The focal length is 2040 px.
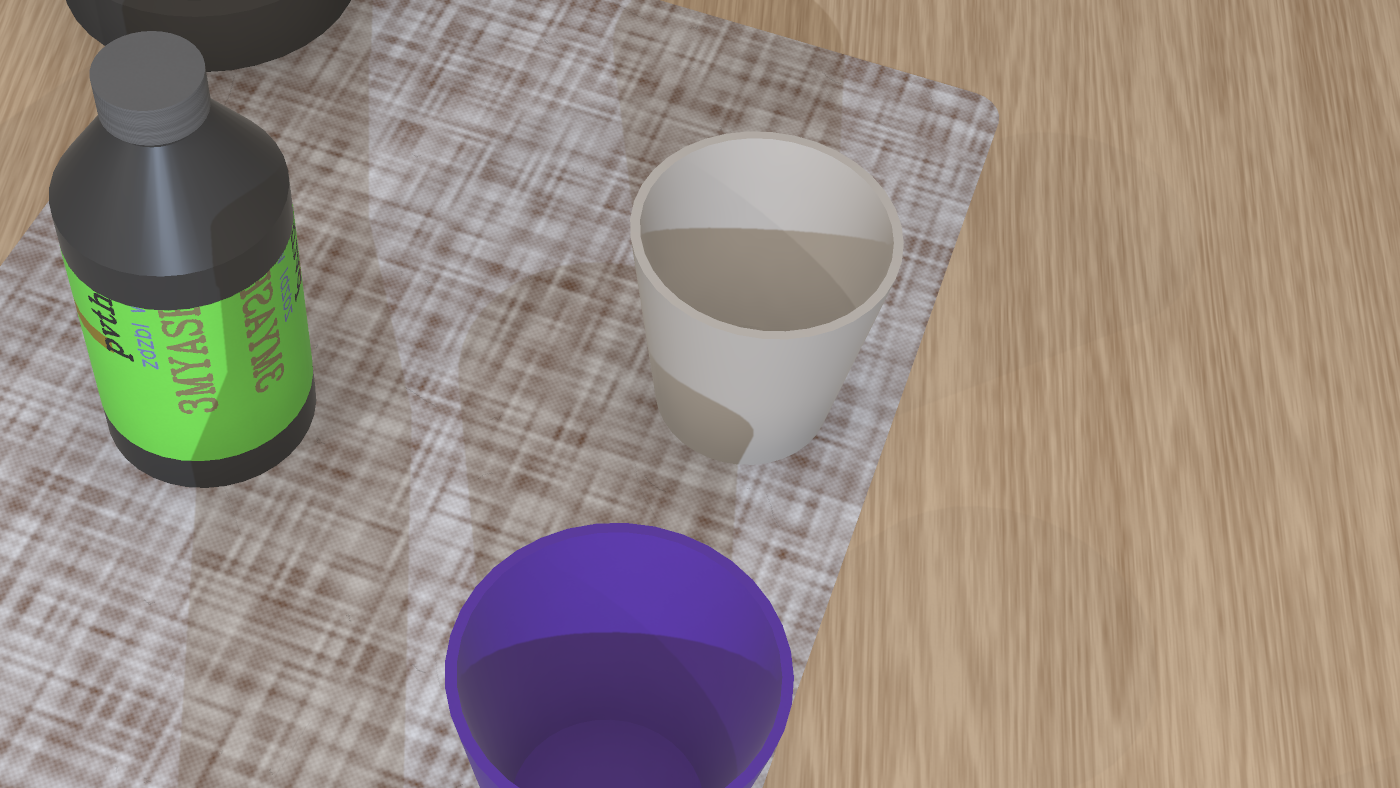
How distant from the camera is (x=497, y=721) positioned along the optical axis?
0.560 m

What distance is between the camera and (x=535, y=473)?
65.4cm

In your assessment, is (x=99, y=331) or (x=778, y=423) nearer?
(x=99, y=331)

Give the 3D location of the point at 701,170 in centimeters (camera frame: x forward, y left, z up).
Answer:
(63.8, 0.0, 7.0)

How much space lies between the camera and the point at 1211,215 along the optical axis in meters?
0.745

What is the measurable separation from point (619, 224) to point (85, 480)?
203 mm

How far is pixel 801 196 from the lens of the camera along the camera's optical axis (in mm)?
649

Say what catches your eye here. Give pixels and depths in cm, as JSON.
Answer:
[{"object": "bottle", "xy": [184, 270], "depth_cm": 55.9}]

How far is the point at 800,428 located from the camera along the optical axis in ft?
2.129

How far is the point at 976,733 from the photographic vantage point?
610 millimetres

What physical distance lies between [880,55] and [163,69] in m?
0.323

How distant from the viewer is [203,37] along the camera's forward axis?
2.394 ft

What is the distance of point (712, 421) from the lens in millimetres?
640

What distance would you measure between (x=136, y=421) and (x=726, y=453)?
0.603 feet

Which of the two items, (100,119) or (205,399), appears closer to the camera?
(100,119)

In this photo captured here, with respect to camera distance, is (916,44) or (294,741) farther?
(916,44)

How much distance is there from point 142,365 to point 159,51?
0.097 m

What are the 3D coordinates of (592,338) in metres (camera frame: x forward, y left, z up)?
(0.688, 0.036, 0.019)
